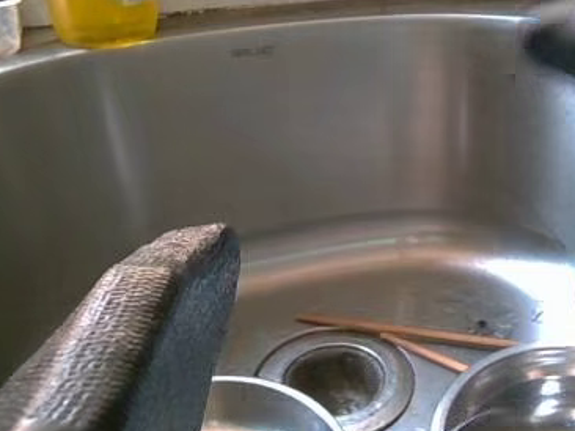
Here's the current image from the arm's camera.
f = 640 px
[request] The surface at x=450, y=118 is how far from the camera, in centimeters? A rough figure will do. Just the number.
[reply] 47
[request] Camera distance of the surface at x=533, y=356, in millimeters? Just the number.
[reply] 362
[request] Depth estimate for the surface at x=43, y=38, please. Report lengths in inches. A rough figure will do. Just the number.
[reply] 18
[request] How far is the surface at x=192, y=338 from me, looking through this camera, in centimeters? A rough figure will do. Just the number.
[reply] 8
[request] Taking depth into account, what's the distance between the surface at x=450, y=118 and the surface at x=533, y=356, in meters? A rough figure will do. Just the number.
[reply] 0.19
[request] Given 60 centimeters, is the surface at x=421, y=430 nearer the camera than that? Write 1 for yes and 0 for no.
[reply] 1
